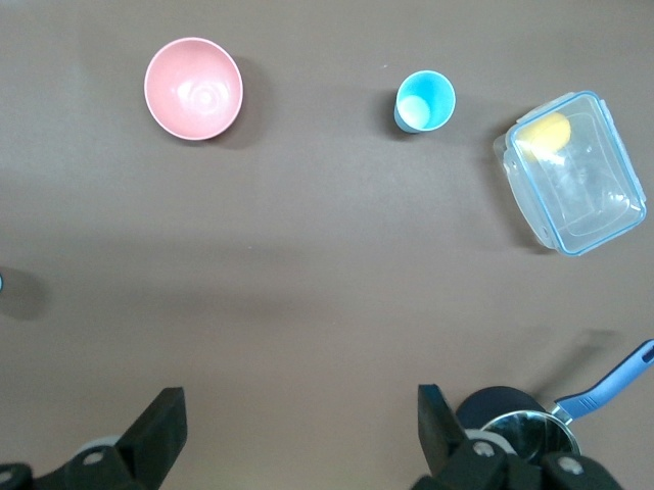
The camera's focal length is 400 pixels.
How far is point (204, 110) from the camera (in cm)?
57.6
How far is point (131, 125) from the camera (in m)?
0.586
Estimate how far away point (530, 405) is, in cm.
58.8
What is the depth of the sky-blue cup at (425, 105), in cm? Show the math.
True size ~ 8.8 cm
Edges: (425, 70), (425, 131)
Size in the image = 131 - 70 = 61 px
Distance = focal length * true size / size in the image = 400 * 8.8 / 61 = 57.7 cm
